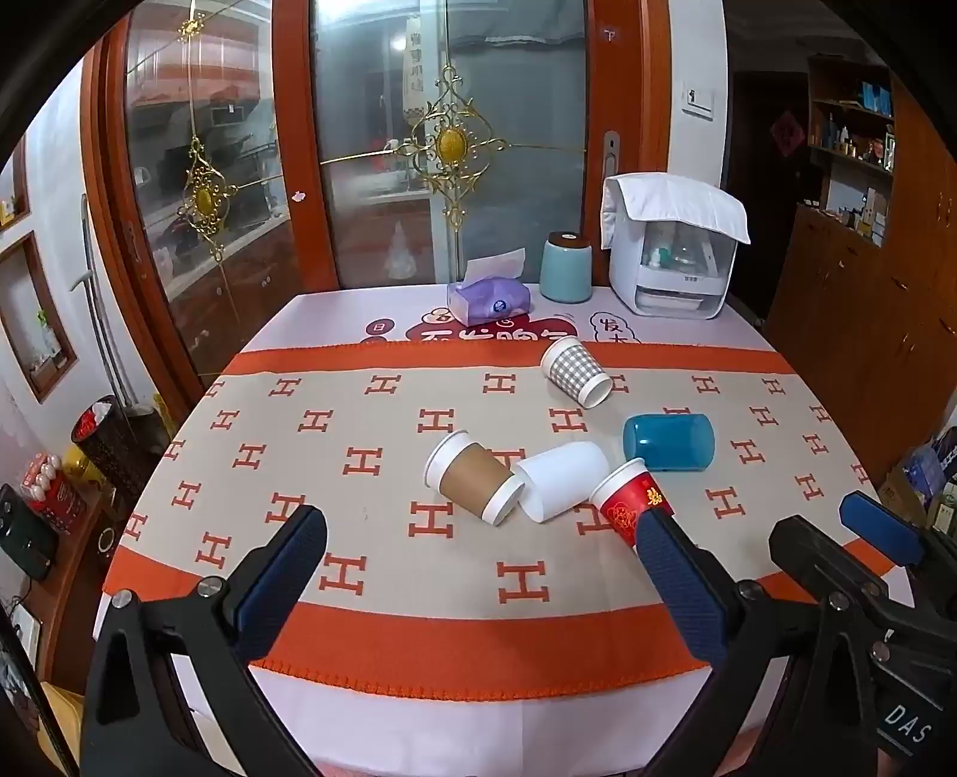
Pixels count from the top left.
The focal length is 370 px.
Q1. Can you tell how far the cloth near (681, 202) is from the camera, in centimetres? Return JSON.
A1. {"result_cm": 52.8}

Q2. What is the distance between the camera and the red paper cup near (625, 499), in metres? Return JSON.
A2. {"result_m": 0.314}

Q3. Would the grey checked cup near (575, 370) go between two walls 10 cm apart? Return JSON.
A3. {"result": true}

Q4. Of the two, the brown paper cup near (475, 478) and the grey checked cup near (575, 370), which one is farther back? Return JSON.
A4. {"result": "grey checked cup"}

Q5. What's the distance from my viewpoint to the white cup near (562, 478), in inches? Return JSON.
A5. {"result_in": 13.4}

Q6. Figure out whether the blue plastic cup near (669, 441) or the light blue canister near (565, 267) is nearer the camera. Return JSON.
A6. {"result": "blue plastic cup"}

